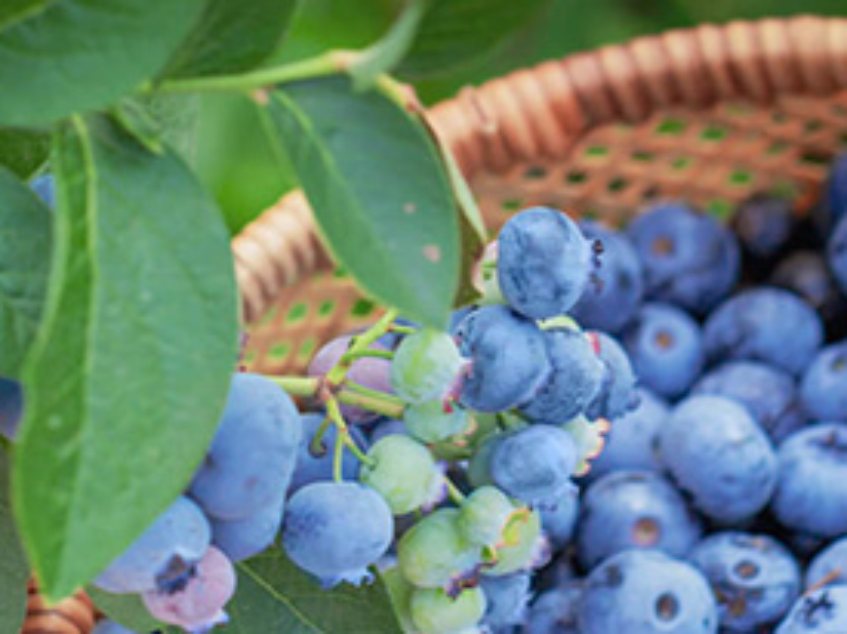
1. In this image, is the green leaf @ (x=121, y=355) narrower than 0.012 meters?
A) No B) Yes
A) No
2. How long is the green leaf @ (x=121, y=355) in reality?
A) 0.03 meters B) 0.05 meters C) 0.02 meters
B) 0.05 meters
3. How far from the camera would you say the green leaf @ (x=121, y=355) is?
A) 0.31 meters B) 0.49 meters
A) 0.31 meters
